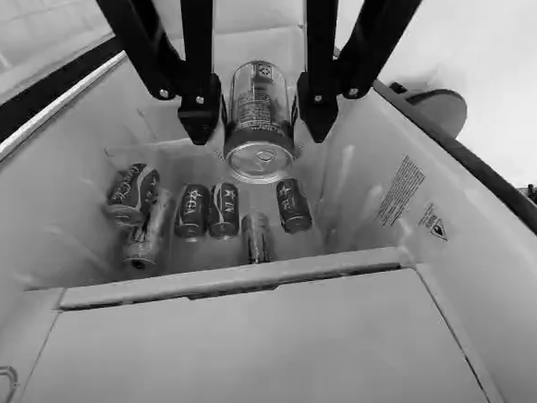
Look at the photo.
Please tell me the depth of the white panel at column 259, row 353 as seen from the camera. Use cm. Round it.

The camera is 17 cm from the white panel at column 259, row 353.

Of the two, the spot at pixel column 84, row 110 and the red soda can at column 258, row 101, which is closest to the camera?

The red soda can at column 258, row 101 sits closer.

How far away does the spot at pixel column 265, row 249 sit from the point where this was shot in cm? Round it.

It's about 48 cm away.

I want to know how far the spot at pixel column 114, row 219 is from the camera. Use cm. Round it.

The depth is 34 cm.

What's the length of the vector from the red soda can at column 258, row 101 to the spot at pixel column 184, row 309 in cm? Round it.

The distance is about 19 cm.

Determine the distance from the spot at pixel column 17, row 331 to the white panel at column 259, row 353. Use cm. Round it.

Roughly 22 cm in a straight line.

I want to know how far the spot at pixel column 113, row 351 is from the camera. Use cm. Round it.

Its depth is about 17 cm.

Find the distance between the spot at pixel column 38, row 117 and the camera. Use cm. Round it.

Its depth is about 26 cm.

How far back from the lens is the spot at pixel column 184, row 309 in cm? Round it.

Roughly 19 cm from the viewpoint.

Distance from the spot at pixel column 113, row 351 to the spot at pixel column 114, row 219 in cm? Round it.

My estimate is 22 cm.

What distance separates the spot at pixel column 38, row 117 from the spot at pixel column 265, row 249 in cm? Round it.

I get 42 cm.

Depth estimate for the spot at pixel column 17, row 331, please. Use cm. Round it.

Close to 19 cm.

